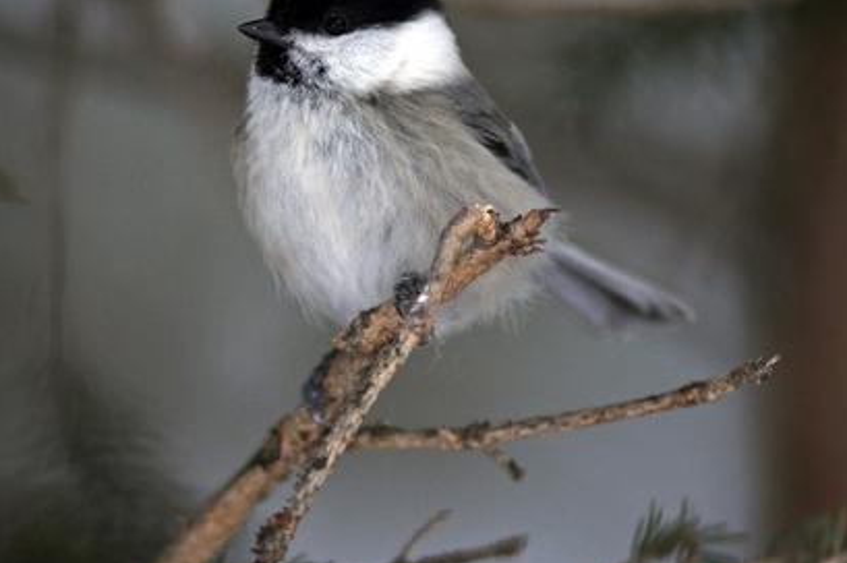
When you look at this photo, can you tell me which of the two, the spot at pixel (127, 73) or the spot at pixel (390, 249), is positioned farther away from the camera that took it? the spot at pixel (127, 73)
camera to the small bird at (392, 156) distance pls 42.9cm
Depth to the spot at pixel (661, 199), please. 51.8cm
So how far away from us is the spot at pixel (375, 17) in this picture? 43.7cm
Please determine how far apart the small bird at (392, 156) and the spot at pixel (661, 199) are. 10.7cm
